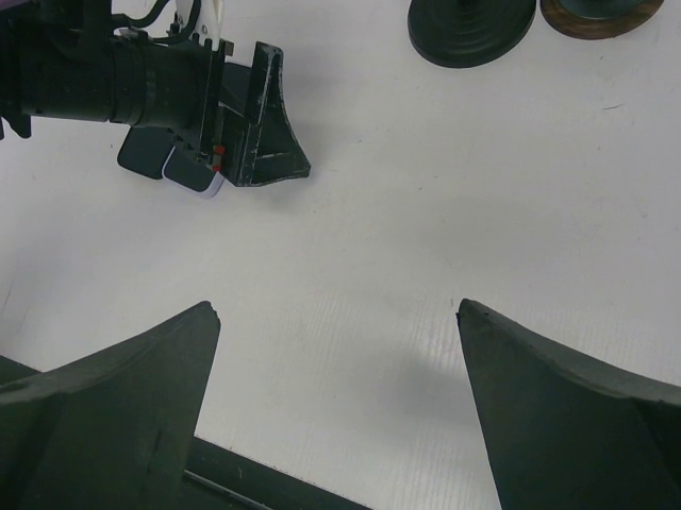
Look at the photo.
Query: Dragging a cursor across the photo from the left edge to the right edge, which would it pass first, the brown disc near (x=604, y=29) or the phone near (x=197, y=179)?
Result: the phone
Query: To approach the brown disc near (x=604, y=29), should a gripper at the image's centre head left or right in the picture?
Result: right
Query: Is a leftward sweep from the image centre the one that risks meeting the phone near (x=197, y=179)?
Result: yes
